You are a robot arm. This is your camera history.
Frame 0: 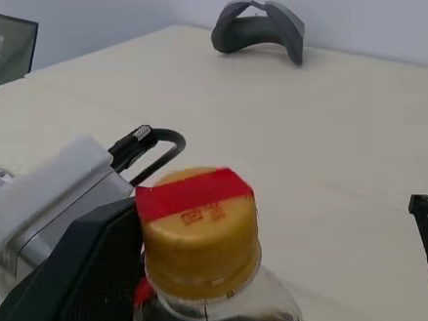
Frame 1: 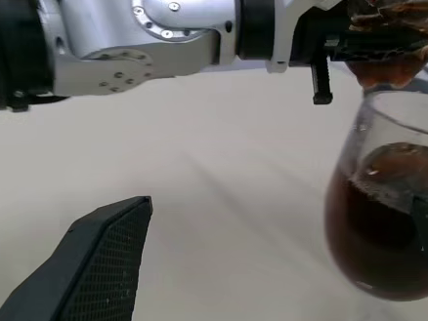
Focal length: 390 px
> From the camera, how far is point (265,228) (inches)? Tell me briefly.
14.2 inches.
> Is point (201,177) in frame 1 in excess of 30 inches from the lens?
no
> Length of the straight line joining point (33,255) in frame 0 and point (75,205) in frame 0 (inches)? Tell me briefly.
About 0.8 inches.
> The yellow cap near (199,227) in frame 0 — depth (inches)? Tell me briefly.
About 3.5 inches.
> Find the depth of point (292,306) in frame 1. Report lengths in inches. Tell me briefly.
About 11.1 inches.
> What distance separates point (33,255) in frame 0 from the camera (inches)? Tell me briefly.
That's 4.9 inches.
